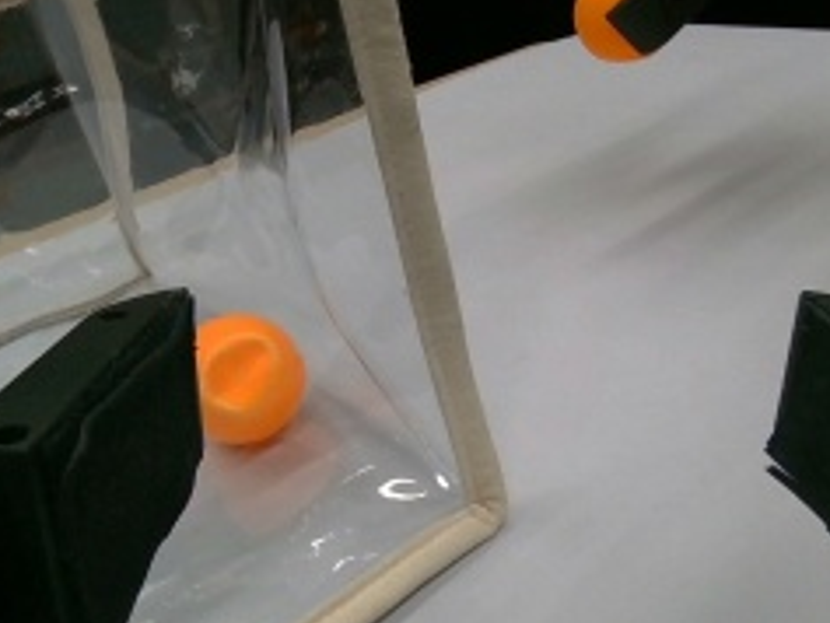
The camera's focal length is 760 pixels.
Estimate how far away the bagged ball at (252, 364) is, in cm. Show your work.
Physical size ≈ 4.2 cm
Edges: (252, 313), (252, 449)
Size in the image = 449 - 313 = 136 px
Distance = focal length · physical size / size in the image = 760 · 4.2 / 136 = 23.5 cm
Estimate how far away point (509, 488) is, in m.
0.21
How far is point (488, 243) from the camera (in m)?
0.35
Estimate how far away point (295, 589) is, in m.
0.19
